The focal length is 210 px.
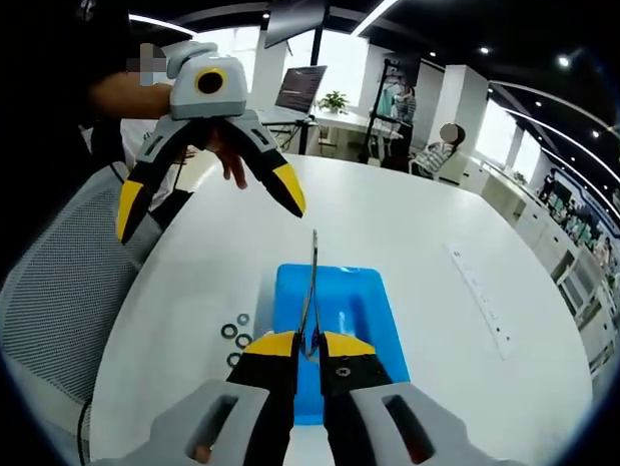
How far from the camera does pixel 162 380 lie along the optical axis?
141 mm

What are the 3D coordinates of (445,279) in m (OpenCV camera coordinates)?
(0.248, 0.083, 0.326)

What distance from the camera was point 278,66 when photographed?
3033 millimetres

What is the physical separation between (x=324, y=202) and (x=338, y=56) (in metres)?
4.16

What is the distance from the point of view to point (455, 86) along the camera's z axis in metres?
2.56

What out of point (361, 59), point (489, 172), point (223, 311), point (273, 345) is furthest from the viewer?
point (361, 59)

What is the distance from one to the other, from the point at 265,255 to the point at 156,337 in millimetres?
200

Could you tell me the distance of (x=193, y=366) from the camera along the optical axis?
0.545 feet

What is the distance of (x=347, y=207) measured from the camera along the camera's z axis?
47.0 cm

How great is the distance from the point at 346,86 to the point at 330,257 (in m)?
4.20

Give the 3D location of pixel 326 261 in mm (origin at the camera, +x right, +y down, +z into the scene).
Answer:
(25, 43, 326)

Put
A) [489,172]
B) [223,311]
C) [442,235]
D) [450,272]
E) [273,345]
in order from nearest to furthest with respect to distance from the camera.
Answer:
[273,345], [223,311], [450,272], [442,235], [489,172]

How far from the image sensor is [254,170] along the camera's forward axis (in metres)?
0.19

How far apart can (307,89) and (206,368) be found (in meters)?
0.93

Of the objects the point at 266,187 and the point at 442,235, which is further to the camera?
the point at 442,235

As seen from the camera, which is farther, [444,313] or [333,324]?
[444,313]

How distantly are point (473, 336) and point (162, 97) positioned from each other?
1.847 feet

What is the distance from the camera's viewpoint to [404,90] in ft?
4.69

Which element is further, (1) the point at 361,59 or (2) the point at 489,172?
(1) the point at 361,59

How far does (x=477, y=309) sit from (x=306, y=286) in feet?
1.01

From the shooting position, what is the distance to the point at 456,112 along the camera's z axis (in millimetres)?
2763

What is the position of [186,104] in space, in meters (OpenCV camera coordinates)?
(-0.113, -0.118, 0.144)

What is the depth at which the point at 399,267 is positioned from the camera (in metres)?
0.34
